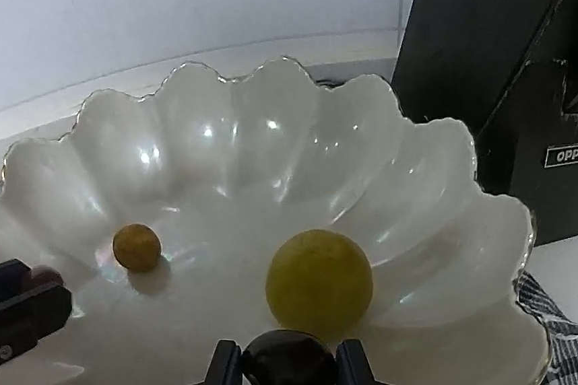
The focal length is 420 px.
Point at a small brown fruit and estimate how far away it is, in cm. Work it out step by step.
Pixel: (137, 247)
Edges: (136, 223), (136, 274)
Size in pixels = 274 - 223 = 51 px
Physical size ~ 2.8 cm
Depth = focal length * physical size / size in pixels = 420 * 2.8 / 51 = 23.1 cm
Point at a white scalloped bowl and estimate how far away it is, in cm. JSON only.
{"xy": [417, 194], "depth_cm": 20.7}
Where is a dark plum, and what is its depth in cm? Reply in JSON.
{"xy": [290, 377], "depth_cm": 11.2}
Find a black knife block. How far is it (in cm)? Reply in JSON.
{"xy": [518, 46], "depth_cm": 14.5}
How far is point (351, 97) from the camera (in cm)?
23.5
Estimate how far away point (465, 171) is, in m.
0.186
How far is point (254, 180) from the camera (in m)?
0.259
